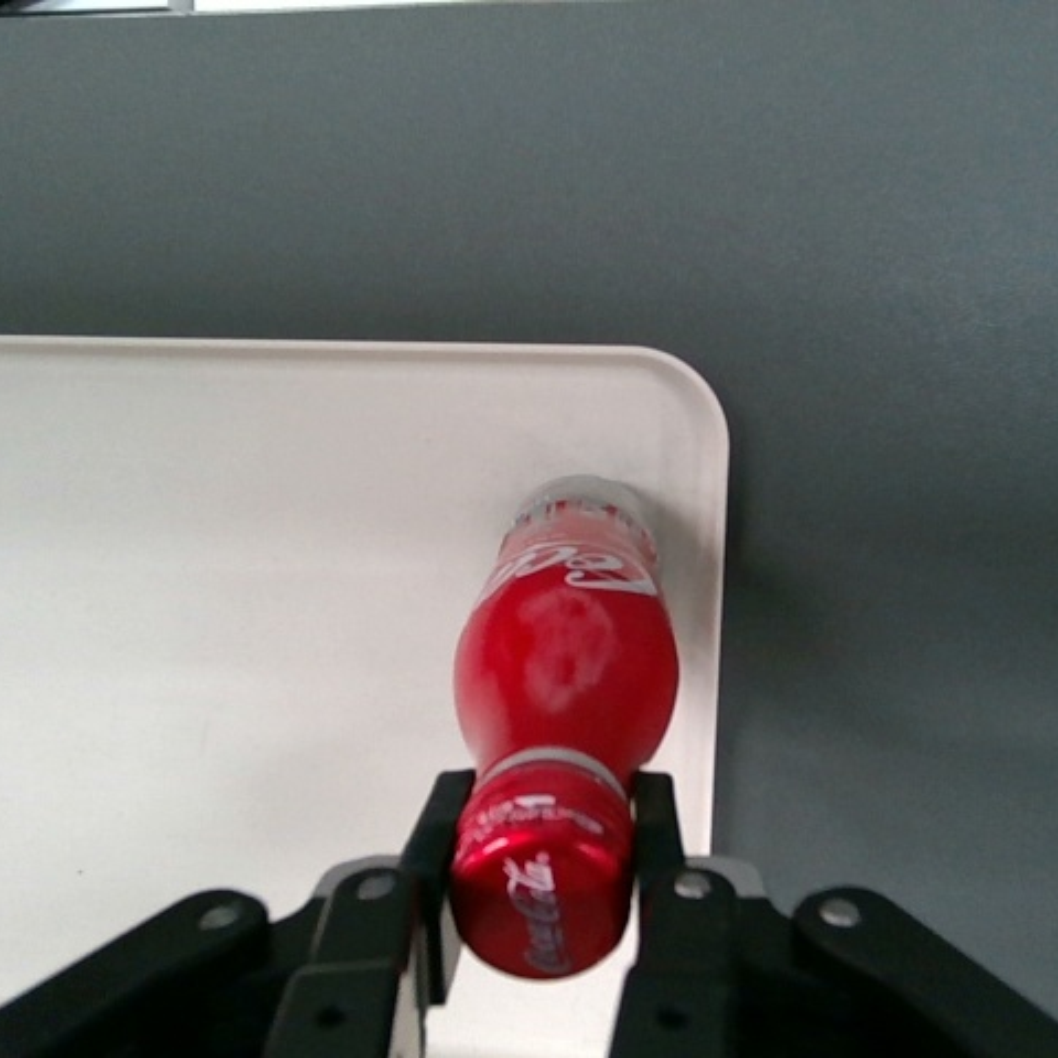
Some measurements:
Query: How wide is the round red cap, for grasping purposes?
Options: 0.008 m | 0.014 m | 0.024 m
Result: 0.024 m
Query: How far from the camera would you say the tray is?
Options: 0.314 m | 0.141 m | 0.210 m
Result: 0.314 m
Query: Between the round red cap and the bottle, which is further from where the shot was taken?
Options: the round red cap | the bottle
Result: the bottle
